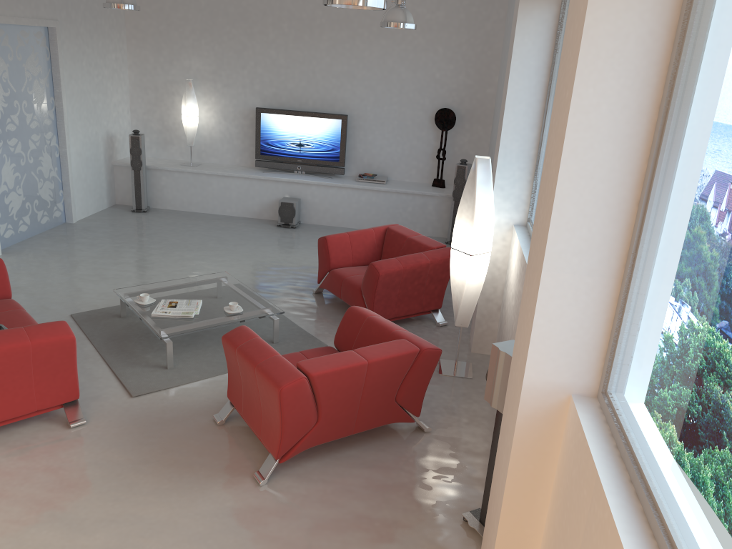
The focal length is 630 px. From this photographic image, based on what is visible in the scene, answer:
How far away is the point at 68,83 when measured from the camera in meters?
8.13

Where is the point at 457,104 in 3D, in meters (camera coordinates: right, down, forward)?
(1.31, -2.44, 9.10)

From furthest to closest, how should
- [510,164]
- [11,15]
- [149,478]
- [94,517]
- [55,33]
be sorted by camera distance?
[55,33] → [11,15] → [510,164] → [149,478] → [94,517]

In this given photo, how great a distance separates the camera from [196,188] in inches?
370

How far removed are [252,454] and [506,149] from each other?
300cm

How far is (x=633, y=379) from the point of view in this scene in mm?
2250

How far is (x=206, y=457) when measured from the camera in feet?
13.1

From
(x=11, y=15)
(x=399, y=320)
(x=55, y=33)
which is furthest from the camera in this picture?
(x=55, y=33)

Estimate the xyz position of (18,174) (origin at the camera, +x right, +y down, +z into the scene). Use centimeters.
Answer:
(-412, -119, 750)

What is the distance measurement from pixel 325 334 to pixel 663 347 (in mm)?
4027

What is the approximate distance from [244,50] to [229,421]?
6.56 m

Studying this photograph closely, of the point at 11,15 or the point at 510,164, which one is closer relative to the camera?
the point at 510,164

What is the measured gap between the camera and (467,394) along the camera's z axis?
4.95 m

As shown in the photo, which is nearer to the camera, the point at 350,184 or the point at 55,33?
the point at 55,33

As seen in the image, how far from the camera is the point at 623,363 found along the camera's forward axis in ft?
7.82

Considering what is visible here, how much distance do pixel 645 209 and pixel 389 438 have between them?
2575 millimetres

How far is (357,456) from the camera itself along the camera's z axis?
410 cm

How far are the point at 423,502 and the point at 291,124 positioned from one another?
22.1 feet

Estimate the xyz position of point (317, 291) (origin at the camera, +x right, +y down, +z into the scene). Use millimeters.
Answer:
(-512, 178, 6724)

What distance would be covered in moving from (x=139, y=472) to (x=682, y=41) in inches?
139

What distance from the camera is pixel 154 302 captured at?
18.0ft

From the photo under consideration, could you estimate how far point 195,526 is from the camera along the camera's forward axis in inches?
134

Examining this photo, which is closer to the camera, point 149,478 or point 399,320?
point 149,478
